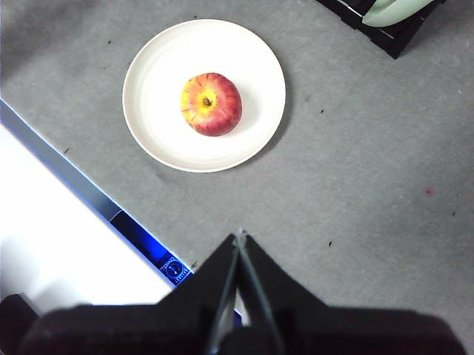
Would the apple overhang the gripper more than the plate near column 196, row 47 does? -> no
Should a claim that the plate near column 196, row 47 takes up more space than the apple be corrected? -> no
